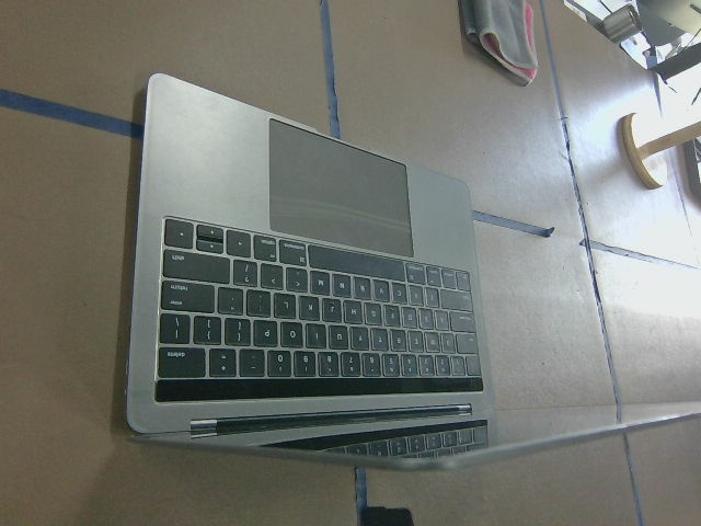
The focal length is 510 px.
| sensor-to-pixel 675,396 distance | 71 centimetres |
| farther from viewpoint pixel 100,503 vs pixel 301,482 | Pixel 301,482 |
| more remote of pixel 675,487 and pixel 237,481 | Pixel 675,487 |
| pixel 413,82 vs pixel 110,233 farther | Pixel 413,82 |
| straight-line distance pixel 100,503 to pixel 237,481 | 7 centimetres |
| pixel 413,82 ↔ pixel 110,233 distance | 33 centimetres |
